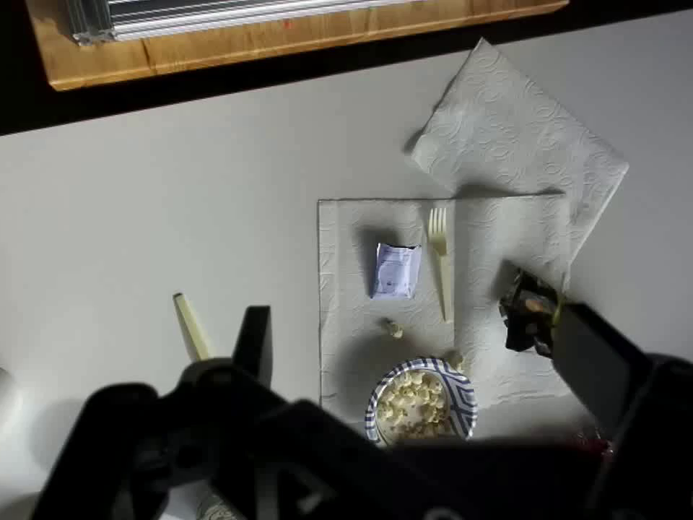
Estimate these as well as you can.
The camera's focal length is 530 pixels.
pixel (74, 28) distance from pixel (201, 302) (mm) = 306
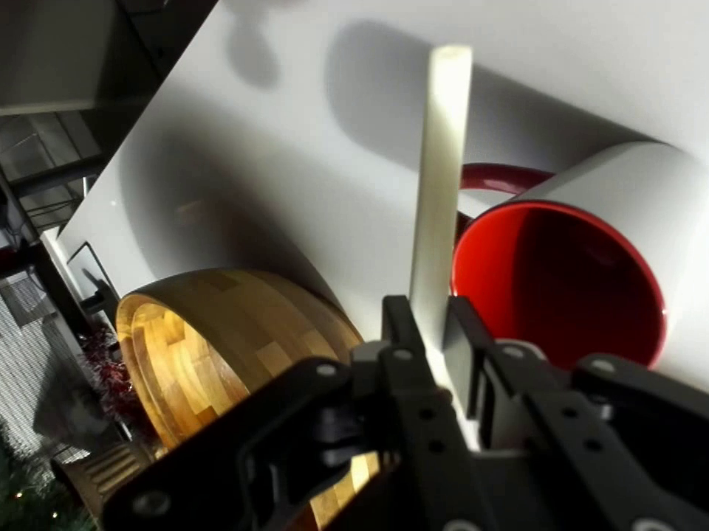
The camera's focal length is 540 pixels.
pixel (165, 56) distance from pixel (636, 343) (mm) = 1855
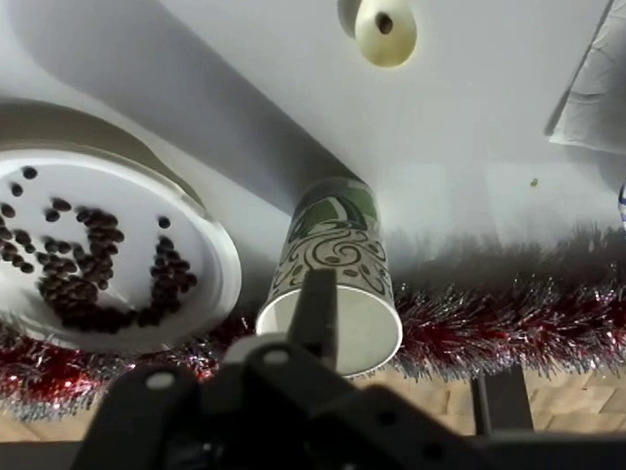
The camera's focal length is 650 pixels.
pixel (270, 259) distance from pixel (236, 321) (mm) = 78
